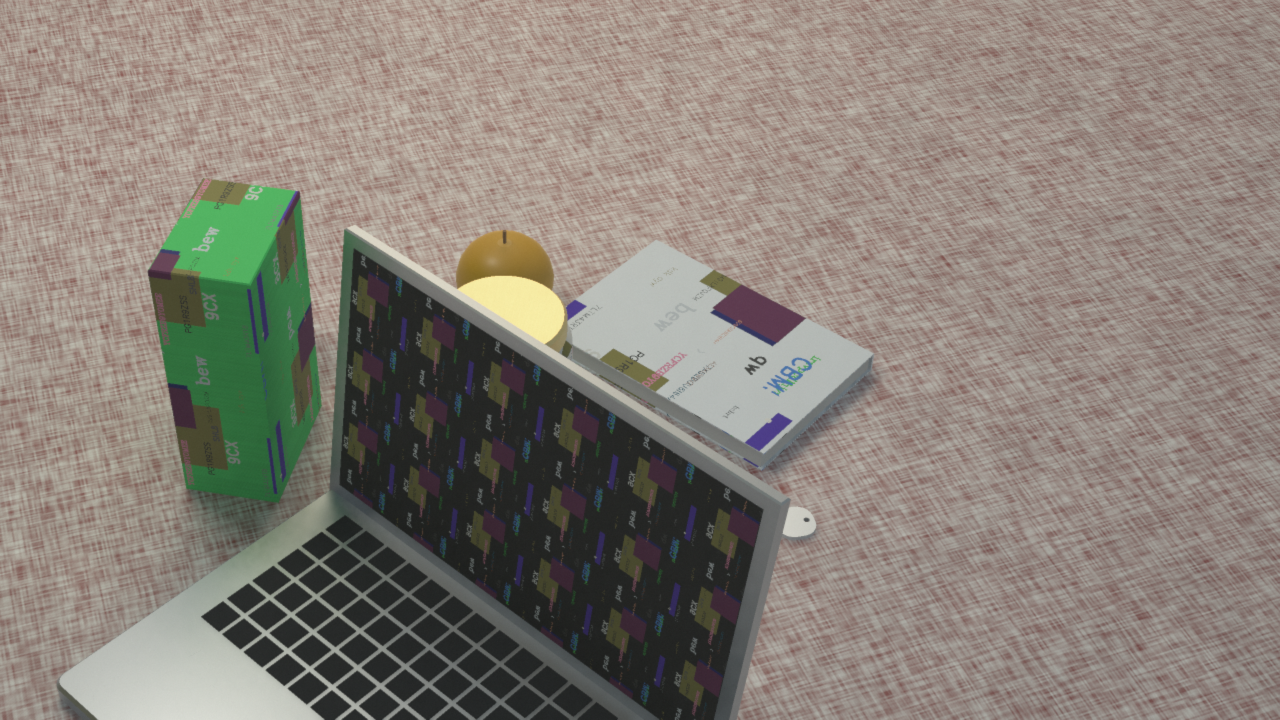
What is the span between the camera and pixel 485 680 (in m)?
1.017

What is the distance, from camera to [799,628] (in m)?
1.072

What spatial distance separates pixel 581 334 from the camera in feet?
4.064

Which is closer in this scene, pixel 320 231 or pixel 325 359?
pixel 325 359

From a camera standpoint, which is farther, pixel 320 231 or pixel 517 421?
pixel 320 231

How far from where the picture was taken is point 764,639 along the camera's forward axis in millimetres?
1064

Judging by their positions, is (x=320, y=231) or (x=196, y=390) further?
(x=320, y=231)

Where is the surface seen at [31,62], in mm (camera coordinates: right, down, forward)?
(-505, -247, 1490)

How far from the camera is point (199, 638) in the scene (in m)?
1.031

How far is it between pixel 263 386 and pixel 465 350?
0.494 ft

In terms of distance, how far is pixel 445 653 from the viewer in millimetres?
1030

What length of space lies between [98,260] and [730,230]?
18.31 inches

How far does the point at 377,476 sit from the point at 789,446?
277mm

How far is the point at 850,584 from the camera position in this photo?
3.607ft

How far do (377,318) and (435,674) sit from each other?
0.672 ft

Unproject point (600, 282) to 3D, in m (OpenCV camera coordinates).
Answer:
(-0.028, -0.055, 1.282)

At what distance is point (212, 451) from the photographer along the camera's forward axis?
3.634 ft
